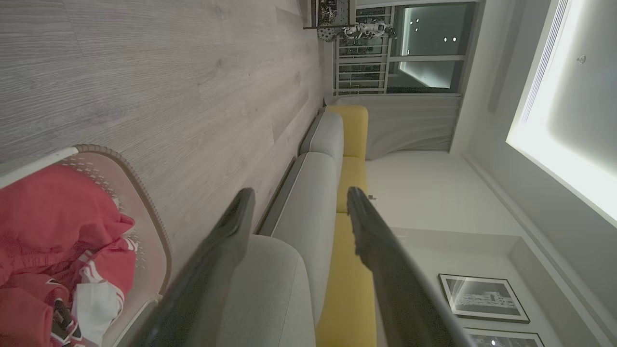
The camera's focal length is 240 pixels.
Looking at point (83, 263) and point (315, 248), the one further back is point (315, 248).
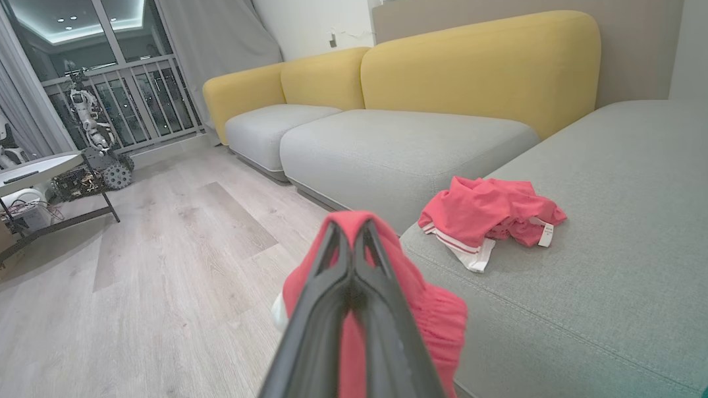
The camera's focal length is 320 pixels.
Looking at point (158, 141) and point (691, 341), the one further back is point (158, 141).
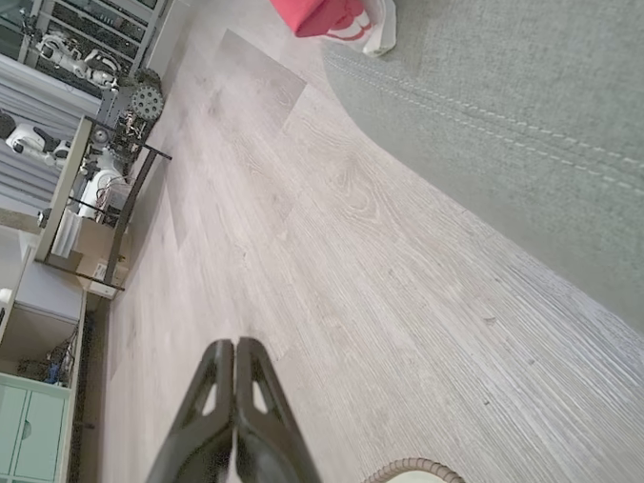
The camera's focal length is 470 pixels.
Looking at point (60, 367) and point (254, 221), the one further back is point (60, 367).
